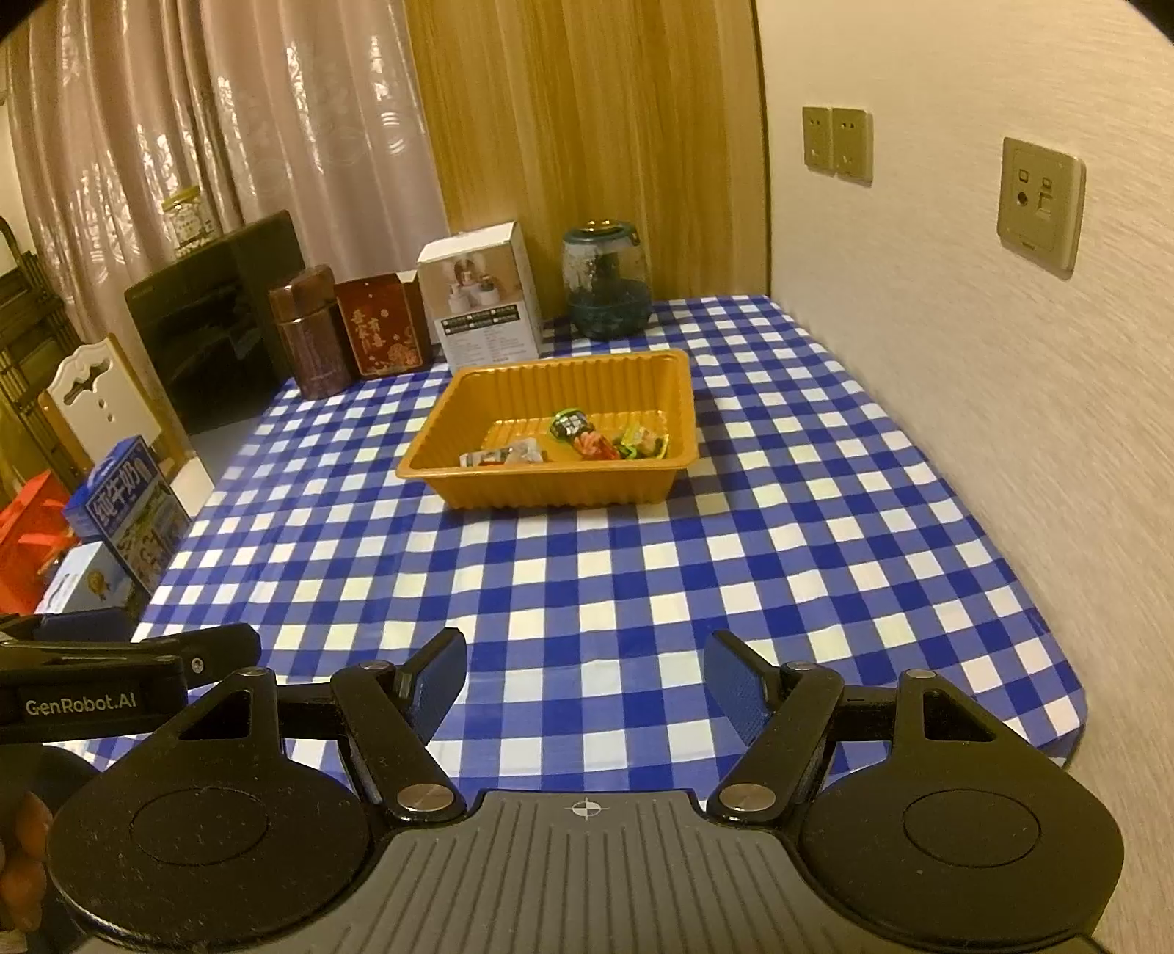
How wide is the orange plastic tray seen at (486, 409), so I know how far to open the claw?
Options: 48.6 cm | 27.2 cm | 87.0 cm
27.2 cm
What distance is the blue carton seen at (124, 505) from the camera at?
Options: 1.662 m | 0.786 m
0.786 m
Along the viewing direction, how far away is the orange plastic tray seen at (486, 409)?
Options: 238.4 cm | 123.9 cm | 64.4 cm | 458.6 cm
64.4 cm
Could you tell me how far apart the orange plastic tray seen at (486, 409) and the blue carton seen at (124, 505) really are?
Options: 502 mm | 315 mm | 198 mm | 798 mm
798 mm
